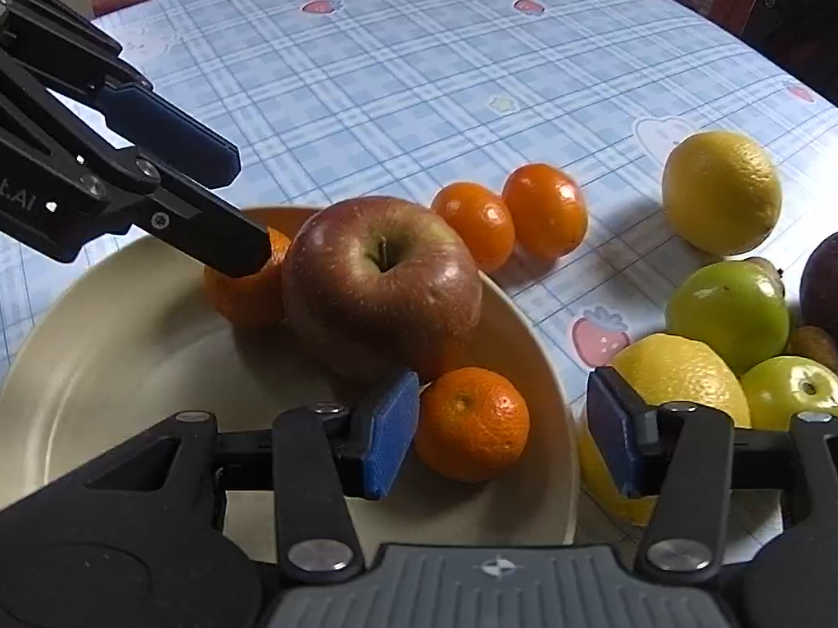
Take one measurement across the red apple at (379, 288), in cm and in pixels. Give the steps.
Real span ≈ 6.0 cm
Endpoints: (283, 289), (481, 287)
Span in the image = sqrt((481 - 283)^2 + (289 - 287)^2) = 198 px
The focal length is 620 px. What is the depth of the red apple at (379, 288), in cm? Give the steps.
Distance from the camera = focal length * real span / span in the image = 620 * 6.0 / 198 = 18.8 cm
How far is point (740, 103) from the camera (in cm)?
39.5
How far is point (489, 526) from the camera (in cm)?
17.3
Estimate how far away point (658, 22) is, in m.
0.47
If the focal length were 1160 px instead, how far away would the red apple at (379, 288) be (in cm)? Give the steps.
Distance from the camera = focal length * real span / span in the image = 1160 * 6.0 / 198 = 35.2 cm
